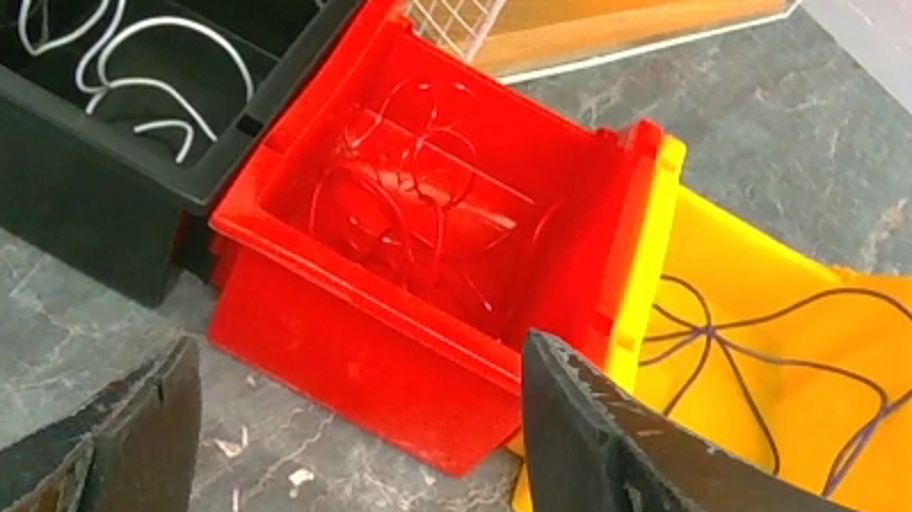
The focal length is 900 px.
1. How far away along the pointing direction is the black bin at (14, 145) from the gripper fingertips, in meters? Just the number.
0.116
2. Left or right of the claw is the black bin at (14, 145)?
left
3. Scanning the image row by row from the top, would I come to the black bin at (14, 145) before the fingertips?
yes
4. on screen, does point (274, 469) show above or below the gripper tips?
below
